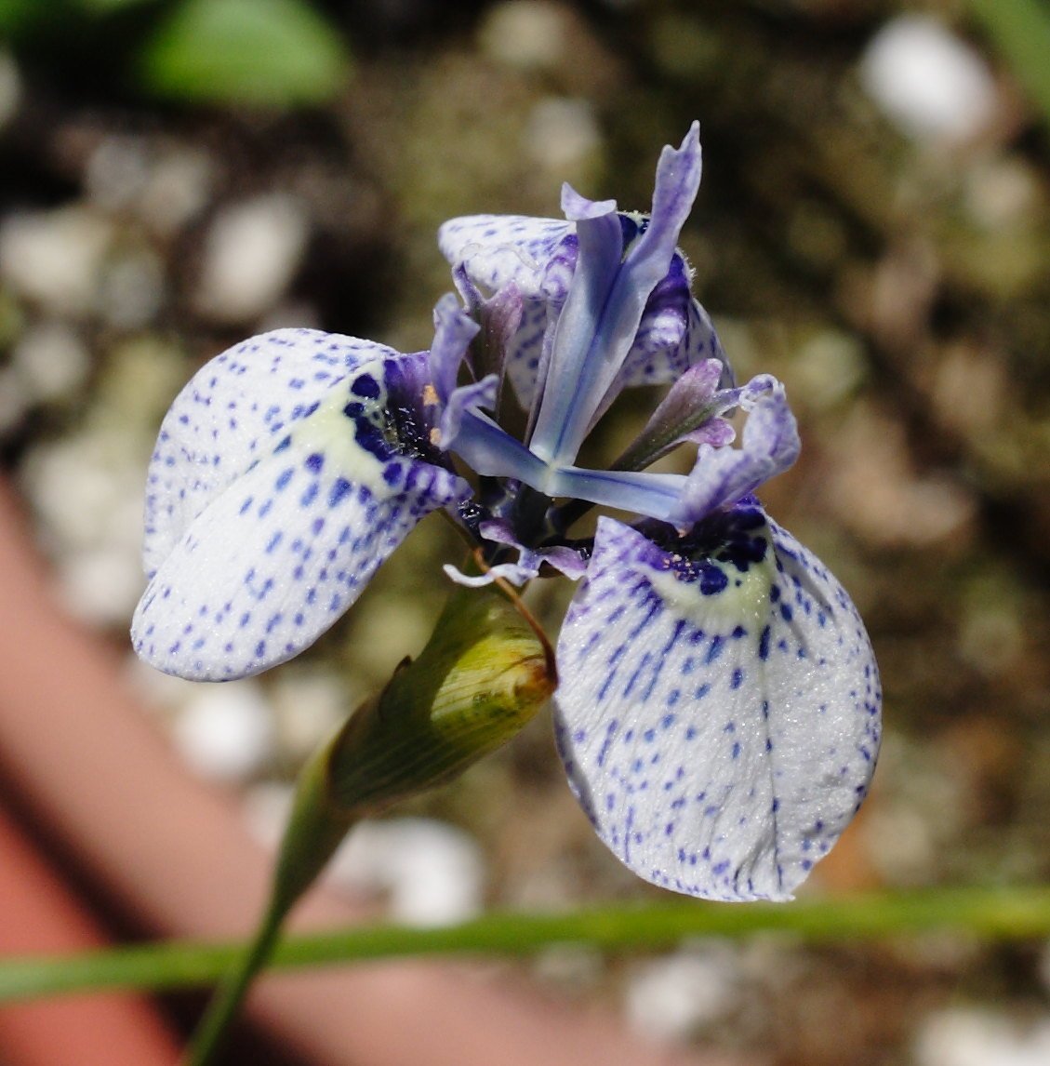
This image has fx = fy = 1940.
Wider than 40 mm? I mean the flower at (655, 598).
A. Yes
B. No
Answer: A. Yes
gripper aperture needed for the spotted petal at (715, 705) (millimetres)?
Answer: 22 mm
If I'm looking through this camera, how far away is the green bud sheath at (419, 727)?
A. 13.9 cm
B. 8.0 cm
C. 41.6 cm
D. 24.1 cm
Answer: A. 13.9 cm
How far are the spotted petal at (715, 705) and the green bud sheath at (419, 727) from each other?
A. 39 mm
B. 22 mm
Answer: B. 22 mm
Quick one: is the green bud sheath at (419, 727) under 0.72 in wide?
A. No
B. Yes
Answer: B. Yes
